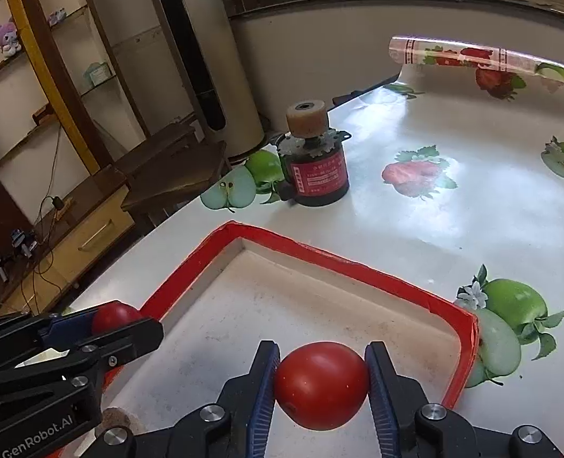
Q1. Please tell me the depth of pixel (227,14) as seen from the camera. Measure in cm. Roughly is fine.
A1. 166 cm.

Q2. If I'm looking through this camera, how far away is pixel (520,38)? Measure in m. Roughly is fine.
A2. 0.75 m.

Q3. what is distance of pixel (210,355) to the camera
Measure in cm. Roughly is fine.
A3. 21 cm.

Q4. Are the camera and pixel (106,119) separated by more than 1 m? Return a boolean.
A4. True

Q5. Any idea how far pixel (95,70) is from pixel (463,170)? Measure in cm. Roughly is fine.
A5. 192 cm.

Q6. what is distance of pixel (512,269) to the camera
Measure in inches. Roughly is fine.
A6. 8 in.

